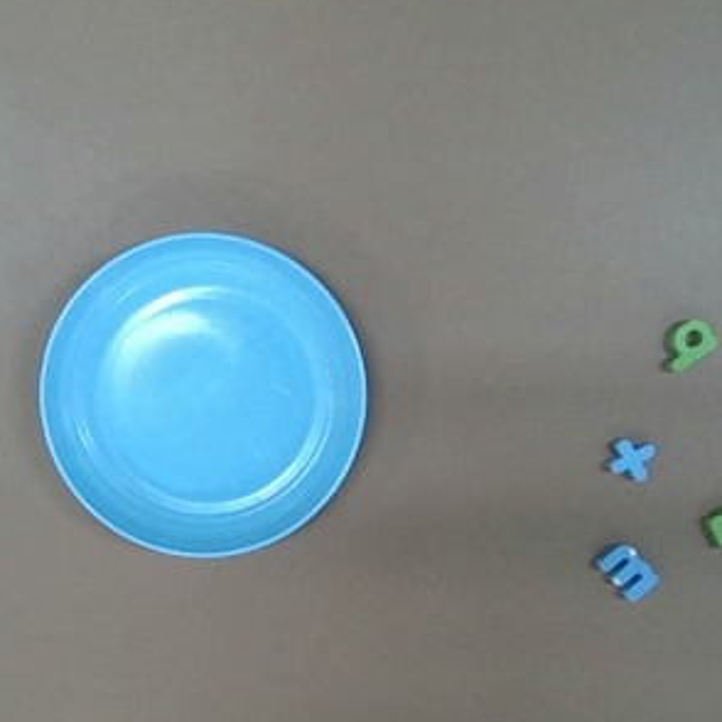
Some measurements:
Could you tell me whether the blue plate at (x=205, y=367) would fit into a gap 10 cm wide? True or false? false
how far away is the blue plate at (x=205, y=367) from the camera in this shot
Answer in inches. roughly 23.6 in
